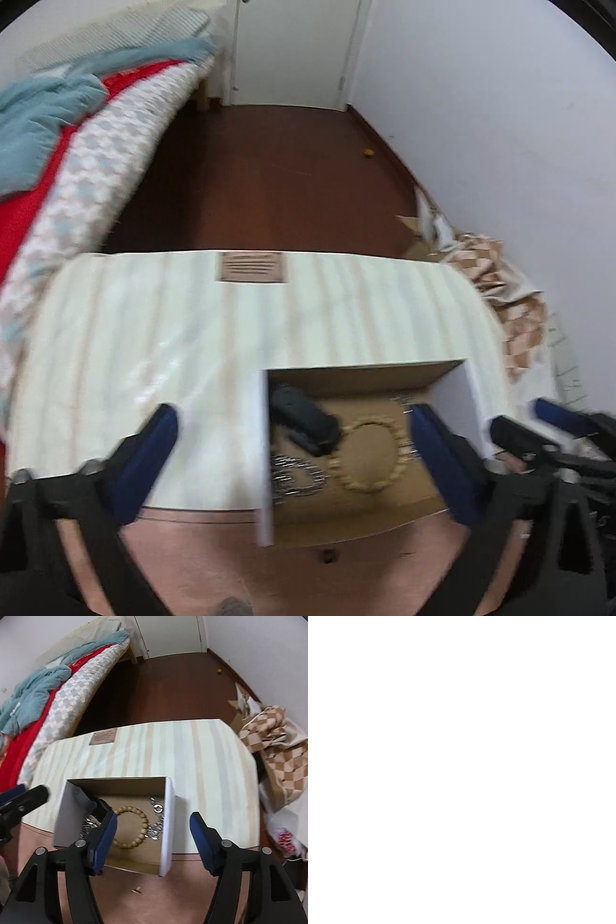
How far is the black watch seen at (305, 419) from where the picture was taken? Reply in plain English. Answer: I'd estimate 19.5 centimetres.
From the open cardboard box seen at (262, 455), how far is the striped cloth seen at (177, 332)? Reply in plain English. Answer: Approximately 16.2 centimetres.
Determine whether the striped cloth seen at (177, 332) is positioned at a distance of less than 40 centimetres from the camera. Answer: Yes.
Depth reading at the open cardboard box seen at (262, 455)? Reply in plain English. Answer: About 16.2 centimetres.
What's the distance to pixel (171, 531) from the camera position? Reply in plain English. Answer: Its depth is about 16.8 centimetres.
